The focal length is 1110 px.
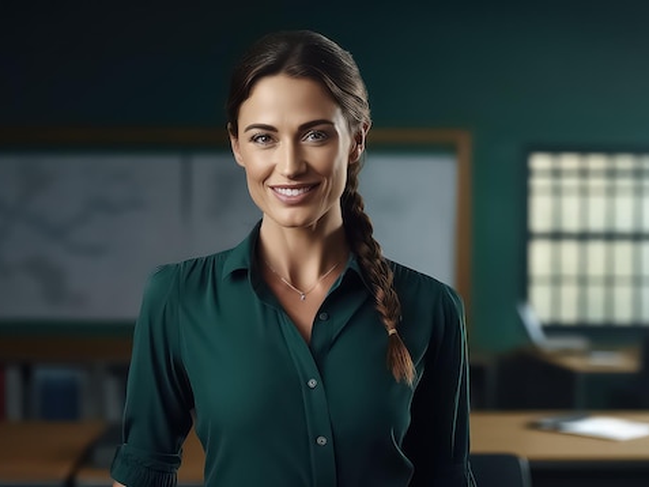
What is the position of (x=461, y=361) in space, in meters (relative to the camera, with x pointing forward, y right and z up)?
(1.52, 0.19, -0.16)

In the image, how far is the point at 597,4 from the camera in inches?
270

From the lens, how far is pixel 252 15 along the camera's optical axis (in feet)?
21.8

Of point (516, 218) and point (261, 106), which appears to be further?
point (516, 218)

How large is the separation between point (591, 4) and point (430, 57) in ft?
3.45

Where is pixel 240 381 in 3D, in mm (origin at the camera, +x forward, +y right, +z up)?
(1398, -107, -174)

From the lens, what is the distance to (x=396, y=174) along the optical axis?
21.7 feet

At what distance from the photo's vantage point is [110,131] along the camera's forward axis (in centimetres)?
658

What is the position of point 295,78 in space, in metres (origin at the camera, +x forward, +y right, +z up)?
(1.37, -0.04, 0.20)

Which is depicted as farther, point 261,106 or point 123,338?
point 123,338

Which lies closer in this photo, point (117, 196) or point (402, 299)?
point (402, 299)

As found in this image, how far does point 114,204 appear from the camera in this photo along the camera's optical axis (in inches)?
259

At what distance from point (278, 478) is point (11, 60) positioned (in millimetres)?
5660

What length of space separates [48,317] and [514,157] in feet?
9.77

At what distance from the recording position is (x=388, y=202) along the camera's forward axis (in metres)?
6.61

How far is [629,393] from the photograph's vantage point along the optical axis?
21.0 ft

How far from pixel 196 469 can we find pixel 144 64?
3.99m

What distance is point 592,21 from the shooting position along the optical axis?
684cm

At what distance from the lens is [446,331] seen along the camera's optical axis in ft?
4.91

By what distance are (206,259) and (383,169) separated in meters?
5.13

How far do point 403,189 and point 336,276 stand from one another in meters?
5.15
